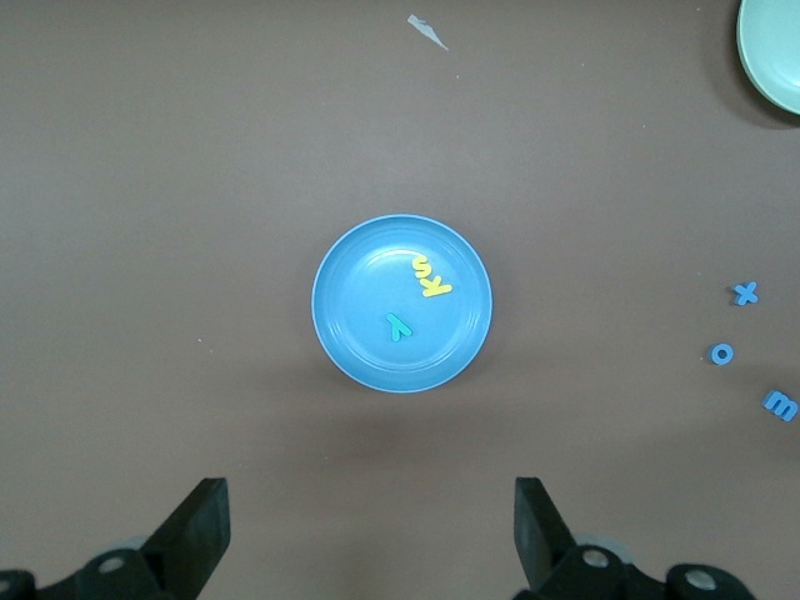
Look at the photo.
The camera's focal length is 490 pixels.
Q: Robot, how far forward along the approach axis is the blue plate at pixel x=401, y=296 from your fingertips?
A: Roughly 38 cm
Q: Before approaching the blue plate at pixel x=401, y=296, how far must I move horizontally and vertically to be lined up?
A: 1 cm to the right and 4 cm up
